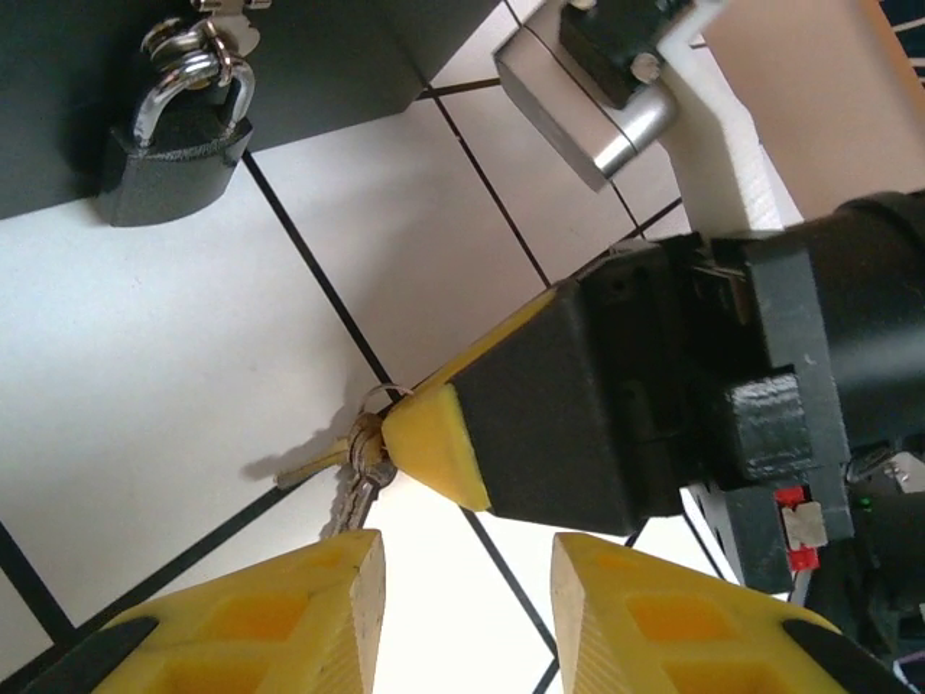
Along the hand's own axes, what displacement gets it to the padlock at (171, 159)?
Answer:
It's 0.065 meters left, 0.054 meters up and 0.062 meters forward in the gripper's frame.
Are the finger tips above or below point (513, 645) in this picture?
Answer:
The finger tips appear above point (513, 645) in the picture.
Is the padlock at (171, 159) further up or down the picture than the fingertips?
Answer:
In the picture, the padlock at (171, 159) appears further up.
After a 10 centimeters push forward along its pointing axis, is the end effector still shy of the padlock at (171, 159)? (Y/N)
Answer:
N
